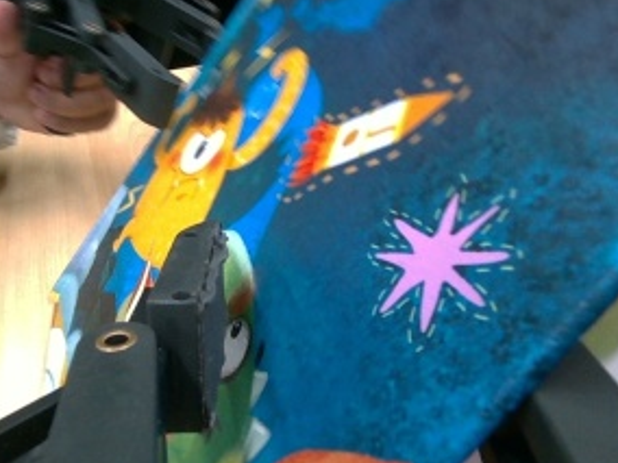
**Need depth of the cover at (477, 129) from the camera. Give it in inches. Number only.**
3.1

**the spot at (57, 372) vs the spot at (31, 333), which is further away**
spot at (31, 333)

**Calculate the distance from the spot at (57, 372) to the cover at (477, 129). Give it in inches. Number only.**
7.9

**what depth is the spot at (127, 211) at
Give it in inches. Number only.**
7.9

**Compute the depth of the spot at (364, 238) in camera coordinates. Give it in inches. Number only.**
3.3

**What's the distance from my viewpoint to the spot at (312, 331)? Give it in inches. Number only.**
3.4

